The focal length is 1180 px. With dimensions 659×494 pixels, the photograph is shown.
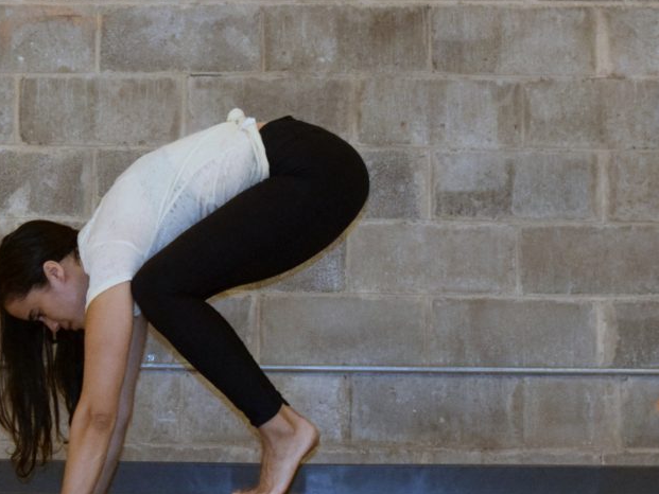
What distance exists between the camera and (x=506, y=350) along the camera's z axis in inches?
160

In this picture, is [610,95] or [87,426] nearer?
[87,426]

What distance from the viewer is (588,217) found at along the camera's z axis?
4.10 m

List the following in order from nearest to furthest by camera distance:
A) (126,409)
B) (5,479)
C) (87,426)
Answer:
1. (87,426)
2. (126,409)
3. (5,479)

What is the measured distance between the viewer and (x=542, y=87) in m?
4.12

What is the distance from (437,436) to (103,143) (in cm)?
154

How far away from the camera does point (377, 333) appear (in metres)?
4.04

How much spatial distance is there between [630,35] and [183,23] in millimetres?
1553

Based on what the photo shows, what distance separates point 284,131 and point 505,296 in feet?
4.86

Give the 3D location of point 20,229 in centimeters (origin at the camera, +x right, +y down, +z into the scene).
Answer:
(-72, -4, 272)

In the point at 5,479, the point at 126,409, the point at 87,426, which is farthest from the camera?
the point at 5,479

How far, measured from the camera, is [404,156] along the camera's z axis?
4.08m

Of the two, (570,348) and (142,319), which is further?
(570,348)

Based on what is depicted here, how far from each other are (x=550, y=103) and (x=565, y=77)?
0.33 ft

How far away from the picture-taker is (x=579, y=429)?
13.3ft

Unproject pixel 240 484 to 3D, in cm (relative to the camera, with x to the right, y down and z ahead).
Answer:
(-30, 81, 398)

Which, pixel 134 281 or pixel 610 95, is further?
pixel 610 95

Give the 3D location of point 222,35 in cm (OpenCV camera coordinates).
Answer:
(-37, -73, 409)

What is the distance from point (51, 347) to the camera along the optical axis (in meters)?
2.88

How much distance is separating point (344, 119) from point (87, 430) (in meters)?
1.90

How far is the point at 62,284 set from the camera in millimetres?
2671

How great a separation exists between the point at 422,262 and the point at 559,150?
2.01 feet

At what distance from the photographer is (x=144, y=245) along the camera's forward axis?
2.67m
